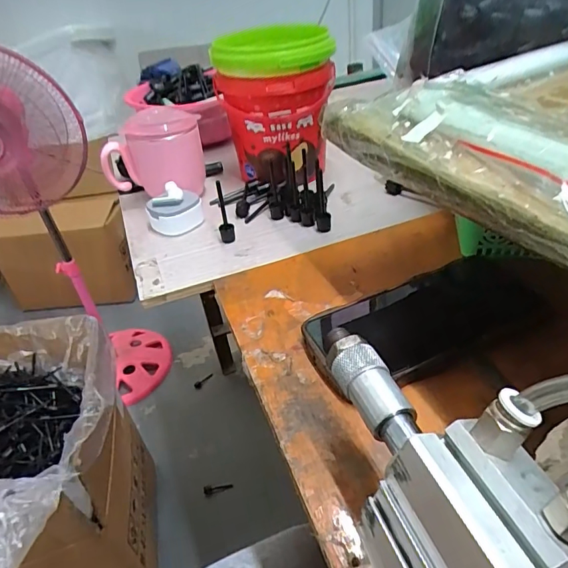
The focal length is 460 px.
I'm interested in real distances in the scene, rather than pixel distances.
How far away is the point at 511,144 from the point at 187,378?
117.0 centimetres

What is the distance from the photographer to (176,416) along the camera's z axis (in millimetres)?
1207

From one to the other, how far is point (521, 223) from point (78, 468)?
593 millimetres

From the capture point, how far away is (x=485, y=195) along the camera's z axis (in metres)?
0.211

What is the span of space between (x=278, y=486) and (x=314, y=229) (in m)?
0.746

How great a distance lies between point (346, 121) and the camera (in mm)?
312

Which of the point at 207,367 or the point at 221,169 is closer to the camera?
the point at 221,169

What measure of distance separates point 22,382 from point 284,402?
696 mm

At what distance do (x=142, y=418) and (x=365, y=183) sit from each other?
0.935 metres

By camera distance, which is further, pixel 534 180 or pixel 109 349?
pixel 109 349

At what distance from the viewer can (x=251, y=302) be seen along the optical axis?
0.377m

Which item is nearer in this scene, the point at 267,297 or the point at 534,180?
the point at 534,180

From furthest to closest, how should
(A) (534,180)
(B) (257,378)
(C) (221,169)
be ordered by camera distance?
(C) (221,169) → (B) (257,378) → (A) (534,180)

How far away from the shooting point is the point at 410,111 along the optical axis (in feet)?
0.924

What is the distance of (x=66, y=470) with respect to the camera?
0.578 meters

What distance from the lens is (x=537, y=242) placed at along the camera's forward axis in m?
0.188

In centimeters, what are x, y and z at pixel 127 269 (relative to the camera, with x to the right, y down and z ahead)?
(-51.9, -4.7, 151.5)

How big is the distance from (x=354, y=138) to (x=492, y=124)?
0.312ft

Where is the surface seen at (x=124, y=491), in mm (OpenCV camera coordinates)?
(-269, 350, 773)

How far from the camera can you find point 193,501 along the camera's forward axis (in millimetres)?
1008

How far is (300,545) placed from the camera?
1.302 feet

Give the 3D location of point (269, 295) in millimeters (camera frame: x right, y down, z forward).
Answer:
(-12, 10, 380)

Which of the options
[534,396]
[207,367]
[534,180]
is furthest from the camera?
[207,367]
